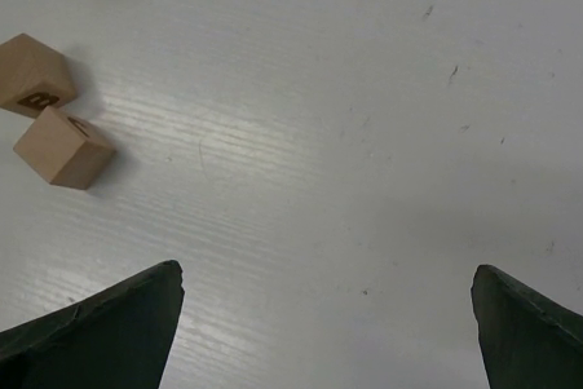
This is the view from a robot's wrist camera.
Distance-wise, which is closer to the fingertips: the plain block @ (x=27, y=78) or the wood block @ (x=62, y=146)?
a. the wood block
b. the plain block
a. the wood block
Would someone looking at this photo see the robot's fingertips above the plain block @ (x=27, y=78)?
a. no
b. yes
a. no
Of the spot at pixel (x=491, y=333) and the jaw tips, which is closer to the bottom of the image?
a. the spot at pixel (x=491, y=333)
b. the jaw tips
a. the spot at pixel (x=491, y=333)
